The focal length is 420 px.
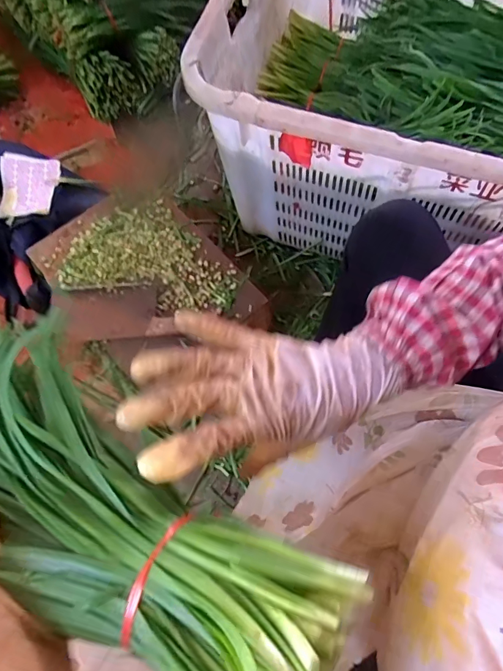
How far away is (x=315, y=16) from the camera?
85.0 cm

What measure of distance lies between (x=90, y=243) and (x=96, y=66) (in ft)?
1.395

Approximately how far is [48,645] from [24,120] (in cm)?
120.8

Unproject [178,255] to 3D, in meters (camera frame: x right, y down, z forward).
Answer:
(-0.120, -0.133, 0.785)

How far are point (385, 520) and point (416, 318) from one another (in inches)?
6.09

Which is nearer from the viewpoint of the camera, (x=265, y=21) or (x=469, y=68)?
(x=469, y=68)

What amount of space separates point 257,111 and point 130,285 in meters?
0.352

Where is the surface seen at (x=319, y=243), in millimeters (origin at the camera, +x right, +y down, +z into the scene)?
(144, -174, 849)

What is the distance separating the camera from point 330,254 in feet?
2.861

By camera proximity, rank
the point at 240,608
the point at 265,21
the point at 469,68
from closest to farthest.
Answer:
the point at 240,608, the point at 469,68, the point at 265,21

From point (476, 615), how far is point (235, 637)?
0.112m

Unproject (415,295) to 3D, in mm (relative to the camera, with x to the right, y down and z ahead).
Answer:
(121, -26, 295)

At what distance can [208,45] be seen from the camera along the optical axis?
0.652 meters

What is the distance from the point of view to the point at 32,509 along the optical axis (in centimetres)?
24.6

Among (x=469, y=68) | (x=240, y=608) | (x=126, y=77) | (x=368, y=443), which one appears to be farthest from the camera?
(x=126, y=77)

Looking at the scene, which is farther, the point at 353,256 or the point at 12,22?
the point at 12,22

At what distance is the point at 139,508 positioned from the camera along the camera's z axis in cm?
23.3

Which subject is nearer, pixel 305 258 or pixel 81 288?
pixel 81 288

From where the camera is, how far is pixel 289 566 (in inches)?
7.74

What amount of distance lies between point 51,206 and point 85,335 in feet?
0.892

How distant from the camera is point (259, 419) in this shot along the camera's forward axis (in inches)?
10.47

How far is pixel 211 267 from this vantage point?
0.779 meters

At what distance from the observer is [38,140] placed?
1138mm
